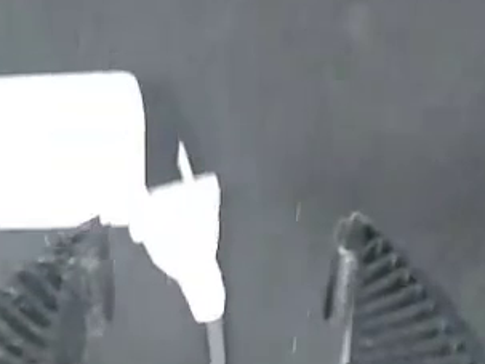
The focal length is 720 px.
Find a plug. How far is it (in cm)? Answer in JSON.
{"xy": [181, 228], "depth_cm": 19.9}
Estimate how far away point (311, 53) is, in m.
0.18
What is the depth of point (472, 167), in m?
0.20
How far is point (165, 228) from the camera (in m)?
0.20
